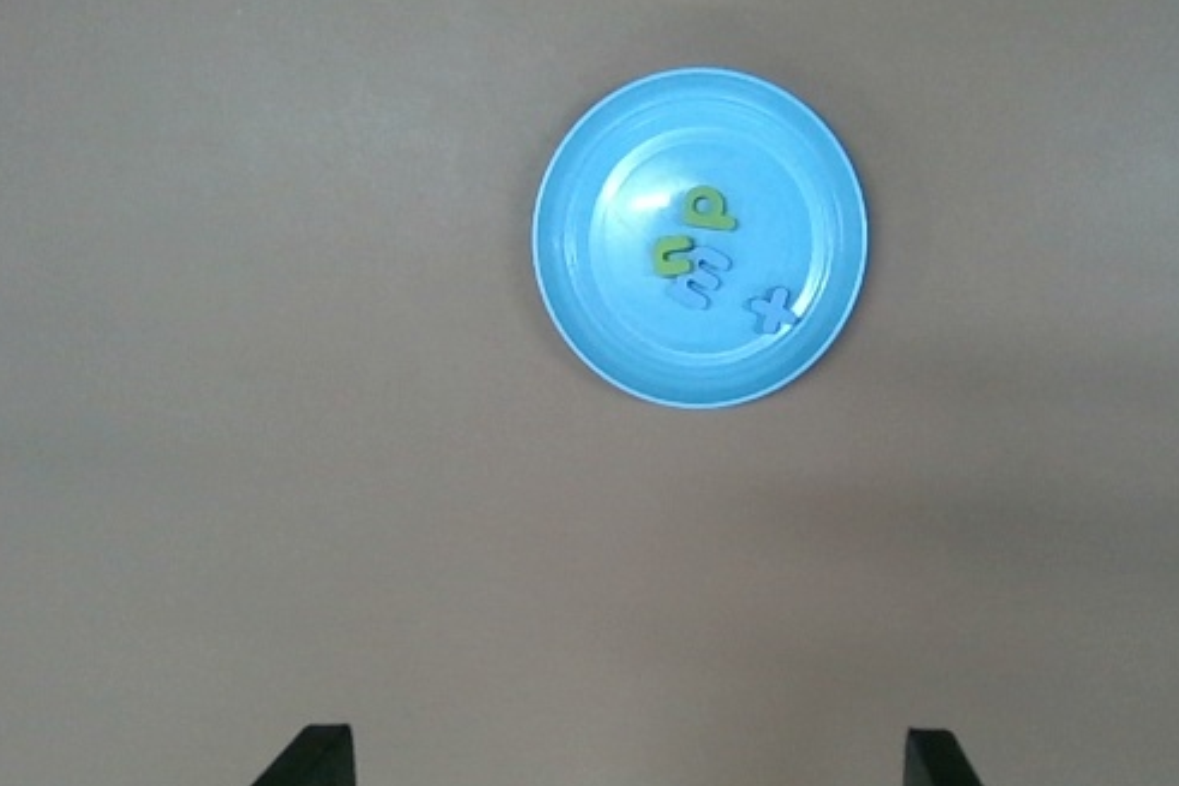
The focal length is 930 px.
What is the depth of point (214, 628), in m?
0.644
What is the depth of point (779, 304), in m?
0.578
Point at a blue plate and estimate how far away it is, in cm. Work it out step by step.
Location: (608, 311)
Edges: (699, 68), (699, 407)
Size in pixels = 407 - 68 = 339 px
True size ≈ 20.0 cm
Distance from the camera = focal length × true size / size in pixels = 930 × 20.0 / 339 = 54.9 cm
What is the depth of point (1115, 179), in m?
0.563
